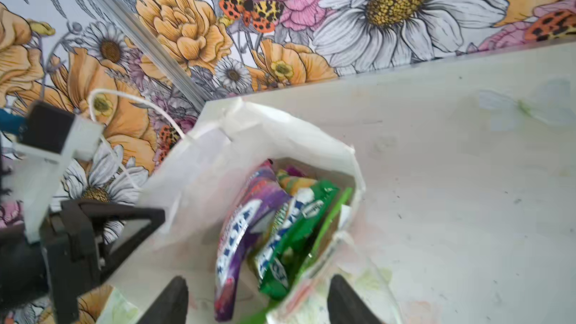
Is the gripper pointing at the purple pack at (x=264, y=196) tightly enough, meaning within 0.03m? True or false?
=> false
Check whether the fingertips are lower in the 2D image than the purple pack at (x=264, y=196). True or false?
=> true
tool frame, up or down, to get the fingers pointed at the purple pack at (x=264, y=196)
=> down
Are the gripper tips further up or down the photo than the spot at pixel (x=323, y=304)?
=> up
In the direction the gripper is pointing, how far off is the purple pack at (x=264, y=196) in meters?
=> 0.135m
